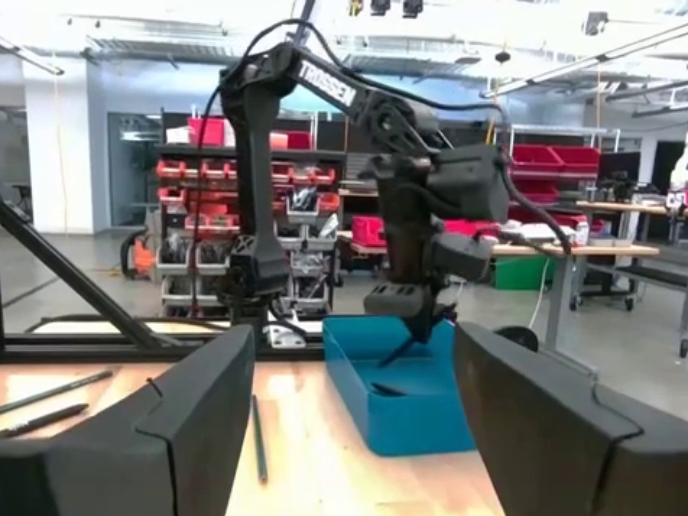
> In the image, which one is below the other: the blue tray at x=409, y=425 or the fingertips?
the blue tray at x=409, y=425
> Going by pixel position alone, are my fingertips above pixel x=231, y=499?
yes
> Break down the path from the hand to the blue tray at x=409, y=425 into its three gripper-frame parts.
right: 87mm, then down: 250mm, then forward: 270mm
